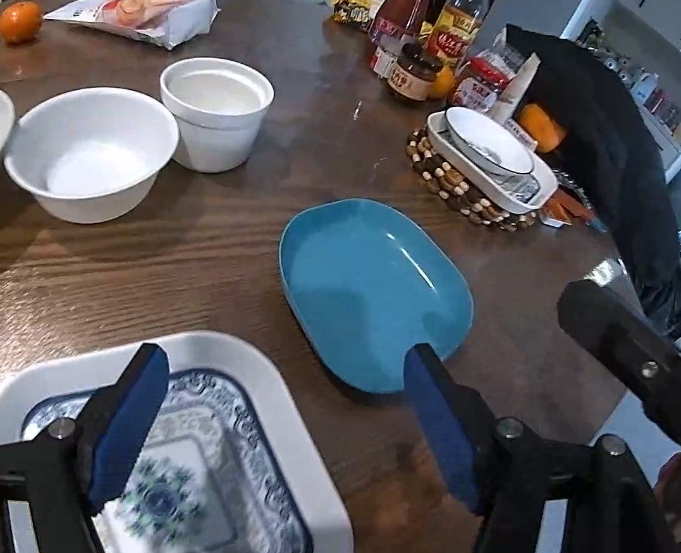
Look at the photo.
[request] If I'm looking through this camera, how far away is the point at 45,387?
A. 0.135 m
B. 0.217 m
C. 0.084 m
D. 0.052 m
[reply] A
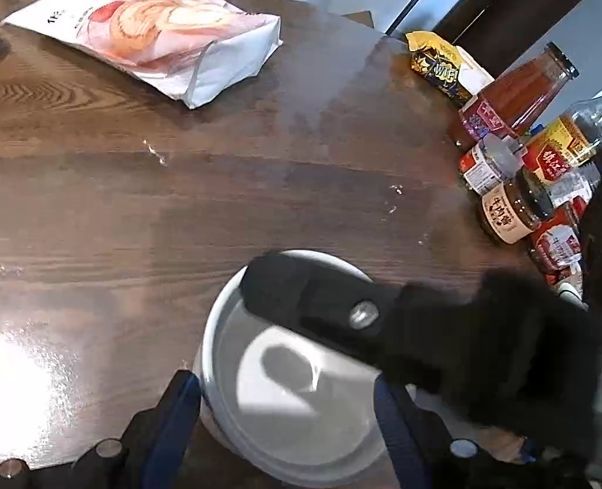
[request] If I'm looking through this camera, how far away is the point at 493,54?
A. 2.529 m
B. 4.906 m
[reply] A
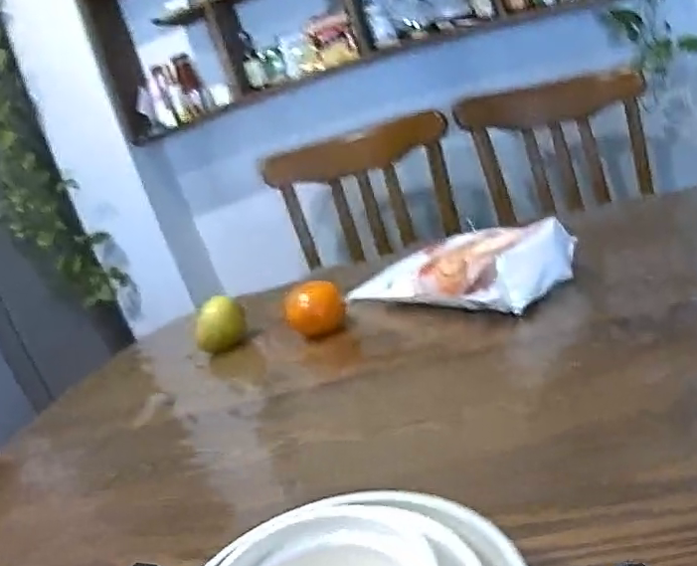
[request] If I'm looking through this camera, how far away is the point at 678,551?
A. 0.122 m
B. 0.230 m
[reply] B
